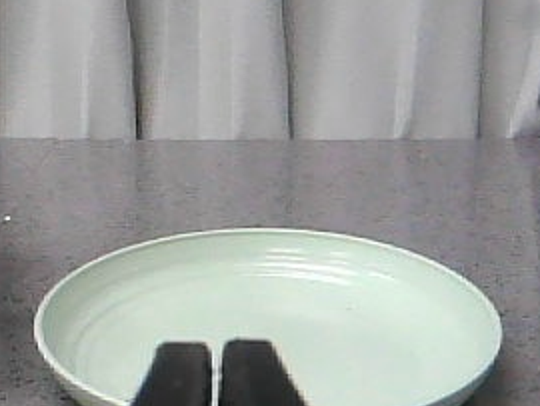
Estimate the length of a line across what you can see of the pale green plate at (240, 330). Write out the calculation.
Actual span: about 19.2 cm
Edge pixels: (41, 305), (491, 362)
Apparent span = sqrt((491 - 41)^2 + (362 - 305)^2) = 454 px
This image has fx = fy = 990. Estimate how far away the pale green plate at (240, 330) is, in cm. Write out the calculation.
Depth = focal length * actual span / apparent span = 990 * 19.2 / 454 = 41.9 cm
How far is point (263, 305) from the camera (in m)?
0.48
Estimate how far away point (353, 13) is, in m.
0.80
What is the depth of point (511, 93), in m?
0.81
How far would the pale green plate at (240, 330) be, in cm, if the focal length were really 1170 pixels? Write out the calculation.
Depth = focal length * actual span / apparent span = 1170 * 19.2 / 454 = 49.5 cm
